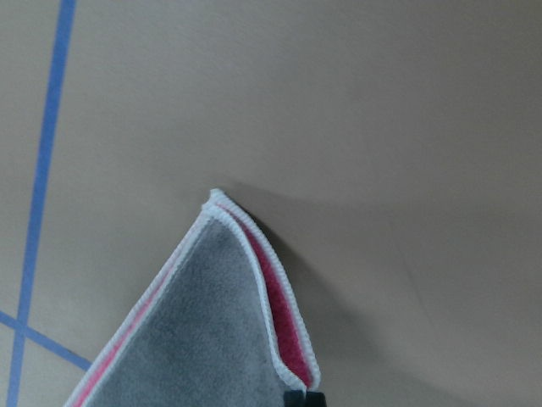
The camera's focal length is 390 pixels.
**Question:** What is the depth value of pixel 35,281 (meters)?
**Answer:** 0.274

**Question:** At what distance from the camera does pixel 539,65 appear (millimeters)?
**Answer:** 163

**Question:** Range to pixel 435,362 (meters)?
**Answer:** 0.206

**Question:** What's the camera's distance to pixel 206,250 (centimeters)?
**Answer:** 22.0

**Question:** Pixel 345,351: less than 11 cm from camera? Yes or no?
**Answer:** no

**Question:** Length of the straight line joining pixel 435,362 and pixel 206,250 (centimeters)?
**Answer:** 13.7

